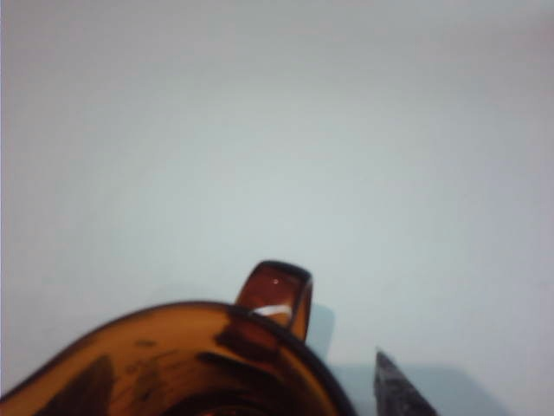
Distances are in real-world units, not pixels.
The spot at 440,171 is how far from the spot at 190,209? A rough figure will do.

105 mm

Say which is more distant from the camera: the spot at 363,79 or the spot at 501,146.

the spot at 363,79

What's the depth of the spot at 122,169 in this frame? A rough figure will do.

175 mm

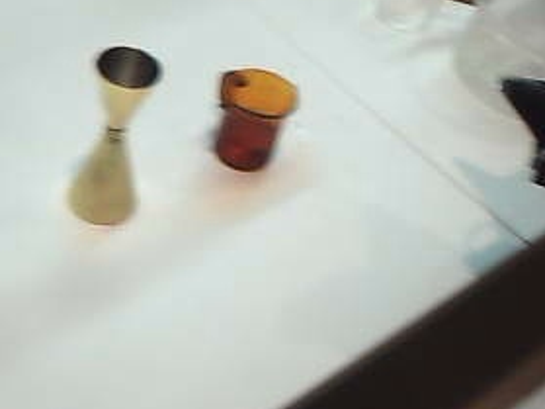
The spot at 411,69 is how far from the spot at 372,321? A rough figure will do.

317 mm

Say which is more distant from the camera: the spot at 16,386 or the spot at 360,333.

the spot at 360,333

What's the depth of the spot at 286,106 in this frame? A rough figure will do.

675 mm

